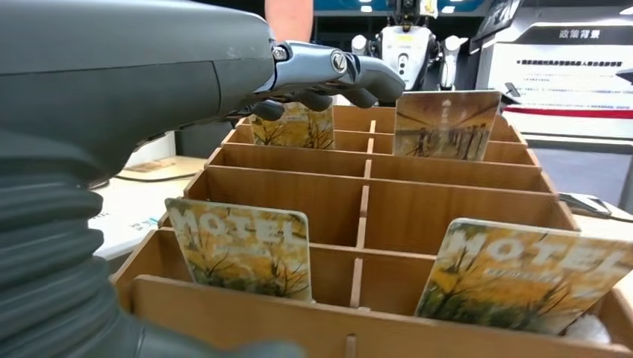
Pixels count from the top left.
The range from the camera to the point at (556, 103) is 2.39 metres.
